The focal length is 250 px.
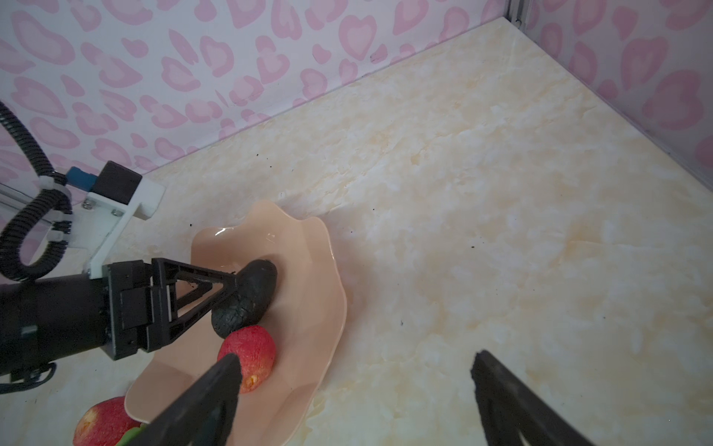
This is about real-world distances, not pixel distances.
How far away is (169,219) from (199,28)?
327 millimetres

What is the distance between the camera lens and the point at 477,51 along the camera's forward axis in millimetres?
440

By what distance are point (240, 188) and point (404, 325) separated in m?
0.365

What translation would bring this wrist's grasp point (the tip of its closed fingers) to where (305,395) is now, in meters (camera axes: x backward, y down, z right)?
(-0.121, 0.089, -0.041)

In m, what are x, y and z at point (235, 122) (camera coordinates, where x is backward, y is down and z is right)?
(-0.576, -0.217, -0.275)

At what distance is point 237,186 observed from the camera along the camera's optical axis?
1.532ft

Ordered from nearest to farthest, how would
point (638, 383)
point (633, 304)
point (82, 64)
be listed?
point (638, 383) → point (633, 304) → point (82, 64)

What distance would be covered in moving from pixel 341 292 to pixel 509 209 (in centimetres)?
21.4

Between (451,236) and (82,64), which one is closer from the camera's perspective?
(451,236)

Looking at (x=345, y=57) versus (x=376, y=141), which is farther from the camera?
(x=345, y=57)

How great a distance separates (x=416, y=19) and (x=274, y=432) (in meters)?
0.621

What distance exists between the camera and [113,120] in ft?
1.742

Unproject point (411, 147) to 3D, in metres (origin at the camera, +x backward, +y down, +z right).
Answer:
(-0.382, -0.107, 0.087)

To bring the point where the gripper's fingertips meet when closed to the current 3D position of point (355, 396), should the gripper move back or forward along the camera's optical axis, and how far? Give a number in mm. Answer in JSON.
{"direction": "forward", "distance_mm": 154}

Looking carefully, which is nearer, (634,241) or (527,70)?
(634,241)

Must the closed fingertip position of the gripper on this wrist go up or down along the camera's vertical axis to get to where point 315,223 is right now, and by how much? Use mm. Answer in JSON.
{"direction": "up", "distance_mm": 50}

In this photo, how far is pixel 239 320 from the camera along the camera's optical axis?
0.886ft

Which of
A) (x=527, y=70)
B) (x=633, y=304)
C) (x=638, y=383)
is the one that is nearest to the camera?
(x=638, y=383)

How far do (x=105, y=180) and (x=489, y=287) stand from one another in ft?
1.193

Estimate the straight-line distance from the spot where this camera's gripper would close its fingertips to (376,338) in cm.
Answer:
18.8

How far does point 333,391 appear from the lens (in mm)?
256

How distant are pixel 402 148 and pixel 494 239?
183 mm

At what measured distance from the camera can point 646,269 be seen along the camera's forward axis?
226 millimetres

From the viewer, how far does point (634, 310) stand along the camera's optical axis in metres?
0.216

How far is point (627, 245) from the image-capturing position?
0.240 m

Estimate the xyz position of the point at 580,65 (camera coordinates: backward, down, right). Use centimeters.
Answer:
(-40.5, -23.9, 36.7)

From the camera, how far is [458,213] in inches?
12.12
